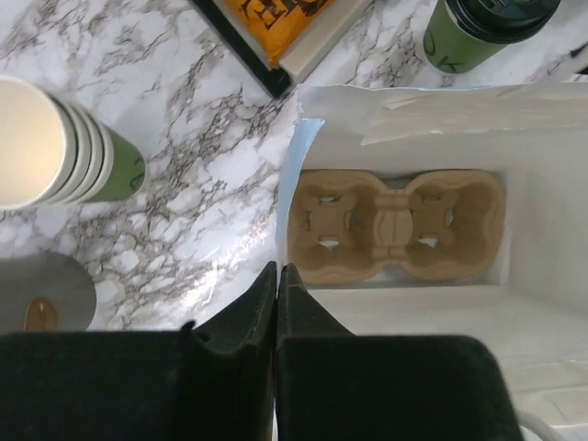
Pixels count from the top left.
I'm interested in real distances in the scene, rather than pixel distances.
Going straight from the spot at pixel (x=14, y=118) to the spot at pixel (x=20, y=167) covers 0.032 metres.
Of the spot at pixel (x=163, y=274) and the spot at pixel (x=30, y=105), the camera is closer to the spot at pixel (x=30, y=105).
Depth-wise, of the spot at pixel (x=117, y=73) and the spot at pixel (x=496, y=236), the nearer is the spot at pixel (x=496, y=236).
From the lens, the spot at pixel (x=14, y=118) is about 0.236 metres away.
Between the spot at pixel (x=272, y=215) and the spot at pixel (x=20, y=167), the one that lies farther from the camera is the spot at pixel (x=272, y=215).
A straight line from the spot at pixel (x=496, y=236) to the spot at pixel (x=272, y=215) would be 0.216 metres long.
